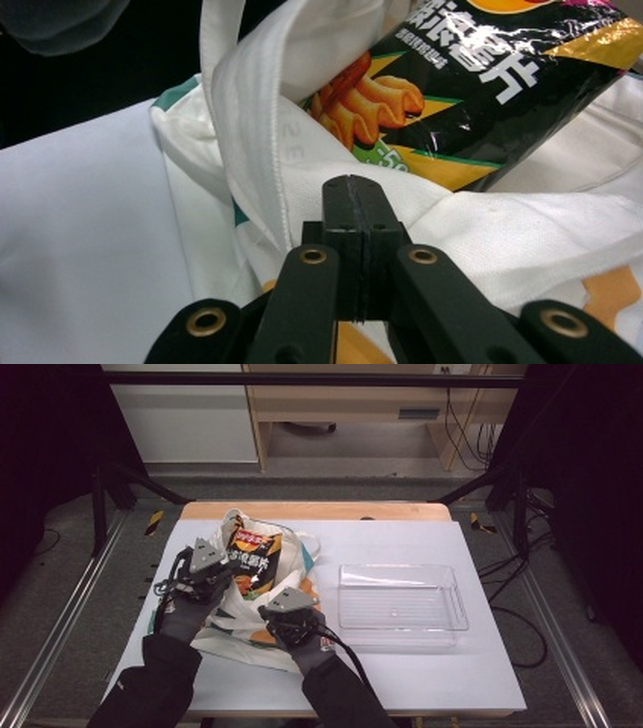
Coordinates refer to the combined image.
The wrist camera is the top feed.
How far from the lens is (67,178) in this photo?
26.4cm

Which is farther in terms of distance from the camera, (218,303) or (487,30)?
(487,30)

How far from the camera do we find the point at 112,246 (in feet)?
0.722

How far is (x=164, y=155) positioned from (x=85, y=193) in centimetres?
6.4

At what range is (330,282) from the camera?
6.3 centimetres

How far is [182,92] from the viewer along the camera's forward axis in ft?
0.985

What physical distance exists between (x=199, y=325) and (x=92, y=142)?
30.5 cm

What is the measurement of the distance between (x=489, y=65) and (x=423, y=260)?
0.135 meters

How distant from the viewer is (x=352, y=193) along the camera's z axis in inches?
3.98

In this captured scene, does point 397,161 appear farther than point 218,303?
Yes

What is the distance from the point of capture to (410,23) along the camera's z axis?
18.9 cm

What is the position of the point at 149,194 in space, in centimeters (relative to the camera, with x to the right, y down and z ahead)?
(-13.1, 0.9, 25.1)

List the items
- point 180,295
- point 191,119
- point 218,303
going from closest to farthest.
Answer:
point 218,303 < point 180,295 < point 191,119

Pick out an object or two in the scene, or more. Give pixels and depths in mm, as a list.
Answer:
- chip bag [472,84]: 167 mm

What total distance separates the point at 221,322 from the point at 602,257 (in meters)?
0.116

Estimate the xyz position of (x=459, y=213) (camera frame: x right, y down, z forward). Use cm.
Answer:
(5.4, 1.2, 12.9)

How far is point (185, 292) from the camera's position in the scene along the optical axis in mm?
198

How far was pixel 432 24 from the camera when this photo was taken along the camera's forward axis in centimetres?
18.2
